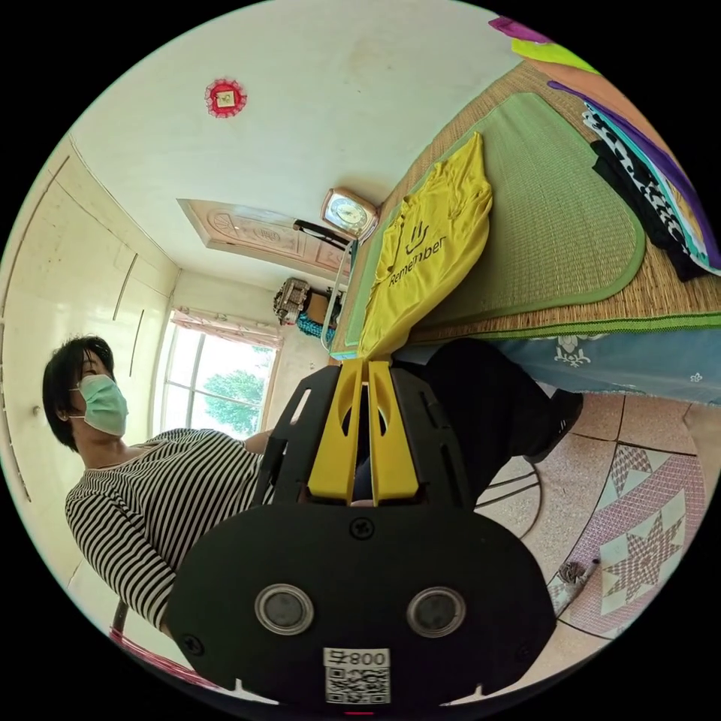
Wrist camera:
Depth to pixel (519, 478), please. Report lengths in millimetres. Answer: 548
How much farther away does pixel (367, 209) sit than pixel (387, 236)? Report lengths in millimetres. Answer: 243
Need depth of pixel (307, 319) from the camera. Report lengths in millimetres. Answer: 2836
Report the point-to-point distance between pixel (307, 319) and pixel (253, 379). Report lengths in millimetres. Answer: 1545
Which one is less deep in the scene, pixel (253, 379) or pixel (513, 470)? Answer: pixel (513, 470)
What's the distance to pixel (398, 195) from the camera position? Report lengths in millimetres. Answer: 892
